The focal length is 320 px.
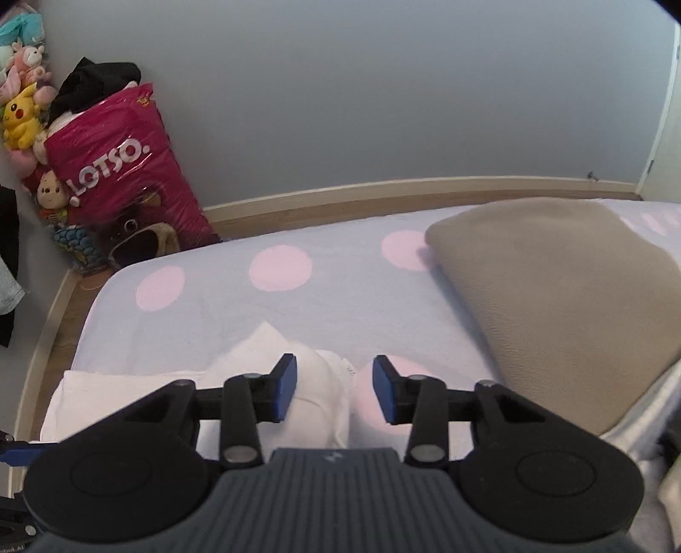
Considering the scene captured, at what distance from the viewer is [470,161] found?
3.830 ft

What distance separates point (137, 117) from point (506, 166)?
4.604 ft

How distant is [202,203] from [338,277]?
40.58 inches

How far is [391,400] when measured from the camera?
9.4 cm

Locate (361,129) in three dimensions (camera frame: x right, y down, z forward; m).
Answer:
(0.088, -0.555, 1.036)

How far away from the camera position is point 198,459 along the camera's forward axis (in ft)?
0.169

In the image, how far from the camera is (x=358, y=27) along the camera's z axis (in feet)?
2.473

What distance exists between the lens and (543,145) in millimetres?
1107

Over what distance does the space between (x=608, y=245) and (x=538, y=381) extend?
0.178m

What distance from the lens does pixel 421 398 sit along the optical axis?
82mm

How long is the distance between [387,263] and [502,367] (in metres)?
0.163

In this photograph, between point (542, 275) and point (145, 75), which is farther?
point (145, 75)

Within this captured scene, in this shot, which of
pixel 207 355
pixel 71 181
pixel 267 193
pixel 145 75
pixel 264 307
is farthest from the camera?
pixel 267 193

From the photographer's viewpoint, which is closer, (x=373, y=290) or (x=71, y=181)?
(x=373, y=290)

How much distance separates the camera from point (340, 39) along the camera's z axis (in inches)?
30.62

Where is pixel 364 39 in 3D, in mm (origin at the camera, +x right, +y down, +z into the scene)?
(91, -781, 784)

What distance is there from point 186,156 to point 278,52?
0.487 metres

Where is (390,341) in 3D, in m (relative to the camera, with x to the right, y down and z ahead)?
(0.047, 0.048, 0.271)

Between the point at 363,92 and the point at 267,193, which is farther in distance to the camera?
the point at 267,193

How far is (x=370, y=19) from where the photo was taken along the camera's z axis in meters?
0.733

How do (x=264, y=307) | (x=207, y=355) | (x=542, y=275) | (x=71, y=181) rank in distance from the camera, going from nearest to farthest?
1. (x=542, y=275)
2. (x=207, y=355)
3. (x=264, y=307)
4. (x=71, y=181)

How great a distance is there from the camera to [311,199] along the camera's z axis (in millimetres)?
1231

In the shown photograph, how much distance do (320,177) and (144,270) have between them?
2.988 feet
